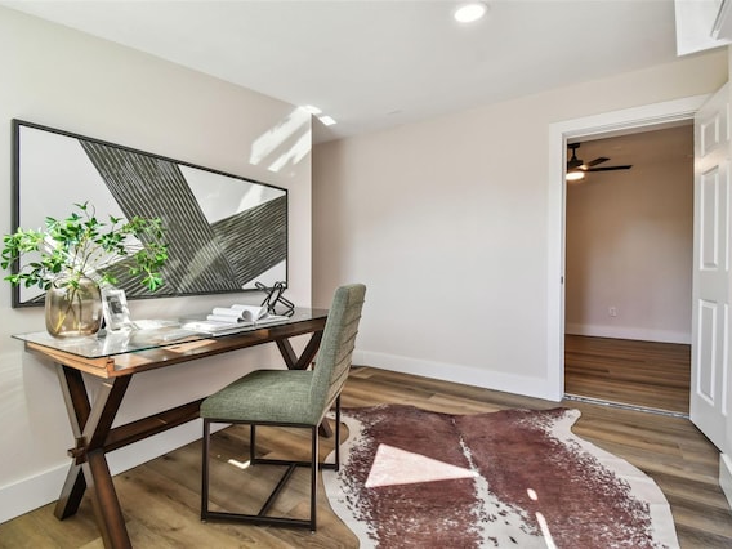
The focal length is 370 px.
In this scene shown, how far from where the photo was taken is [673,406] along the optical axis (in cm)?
271

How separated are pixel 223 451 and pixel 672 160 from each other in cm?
611

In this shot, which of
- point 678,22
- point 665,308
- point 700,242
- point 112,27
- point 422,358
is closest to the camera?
point 678,22

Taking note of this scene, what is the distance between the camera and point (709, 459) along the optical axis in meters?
1.97

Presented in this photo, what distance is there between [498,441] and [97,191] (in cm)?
259

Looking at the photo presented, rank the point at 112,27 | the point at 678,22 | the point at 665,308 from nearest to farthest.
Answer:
the point at 678,22 → the point at 112,27 → the point at 665,308

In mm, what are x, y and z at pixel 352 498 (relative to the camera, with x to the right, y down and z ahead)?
(-61, 1024, 1705)

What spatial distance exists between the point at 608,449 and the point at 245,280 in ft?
8.10

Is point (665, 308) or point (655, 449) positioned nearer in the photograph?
point (655, 449)

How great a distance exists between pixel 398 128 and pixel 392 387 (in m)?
2.44

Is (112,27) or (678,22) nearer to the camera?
(678,22)

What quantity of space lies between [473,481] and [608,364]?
2.95 m

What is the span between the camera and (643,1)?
69.5 inches

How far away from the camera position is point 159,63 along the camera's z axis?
2.19 metres

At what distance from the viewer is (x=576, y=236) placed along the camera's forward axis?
565 cm

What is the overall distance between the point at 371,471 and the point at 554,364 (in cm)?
174

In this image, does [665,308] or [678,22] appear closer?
[678,22]

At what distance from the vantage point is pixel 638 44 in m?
2.15

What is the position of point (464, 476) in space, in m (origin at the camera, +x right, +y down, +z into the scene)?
(0.50, 1.01, 1.86)

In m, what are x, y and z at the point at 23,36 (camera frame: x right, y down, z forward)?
(-1.55, -1.08, 1.72)

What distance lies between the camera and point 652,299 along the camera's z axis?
5.05 meters

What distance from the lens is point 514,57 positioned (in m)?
2.30

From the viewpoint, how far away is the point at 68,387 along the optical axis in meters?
1.60
